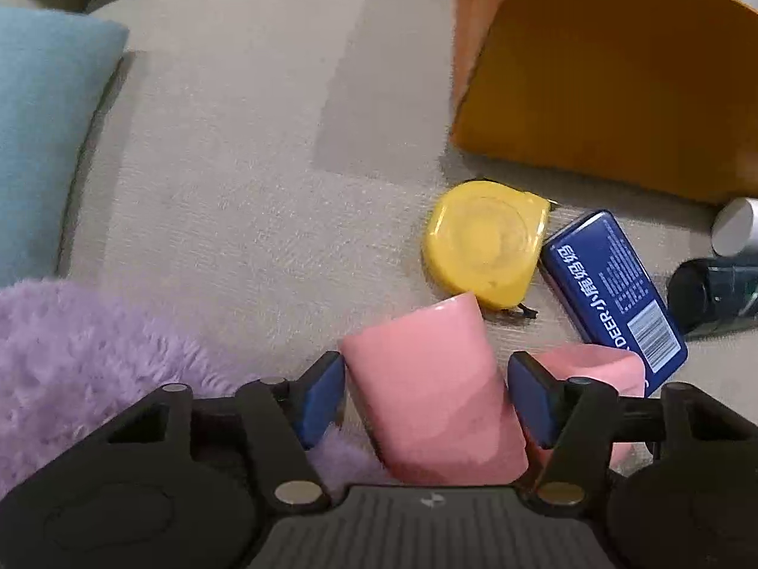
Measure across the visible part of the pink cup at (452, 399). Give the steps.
Actual span: about 4.3 cm
Edges: (371, 428), (504, 381)
Span in pixels = sqrt((504 - 371)^2 + (428 - 381)^2) = 141 px
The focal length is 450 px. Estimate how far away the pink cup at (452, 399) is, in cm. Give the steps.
Distance from the camera = focal length * actual span / span in pixels = 450 * 4.3 / 141 = 13.7 cm
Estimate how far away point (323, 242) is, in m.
0.179
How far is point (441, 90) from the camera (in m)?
0.211
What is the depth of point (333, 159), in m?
0.191
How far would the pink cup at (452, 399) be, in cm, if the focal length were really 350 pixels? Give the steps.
Distance from the camera = focal length * actual span / span in pixels = 350 * 4.3 / 141 = 10.7 cm
